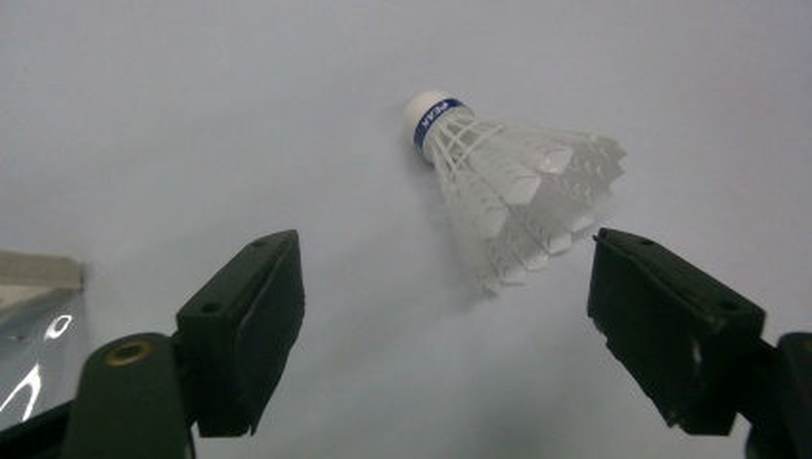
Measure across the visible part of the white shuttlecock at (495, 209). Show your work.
Real span ≈ 5.7 cm
Endpoints: (476, 282), (518, 125)
Span in the image = sqrt((518 - 476)^2 + (282 - 125)^2) = 163 px
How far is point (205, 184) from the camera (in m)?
0.162
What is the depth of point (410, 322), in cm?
14.9
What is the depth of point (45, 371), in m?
0.129
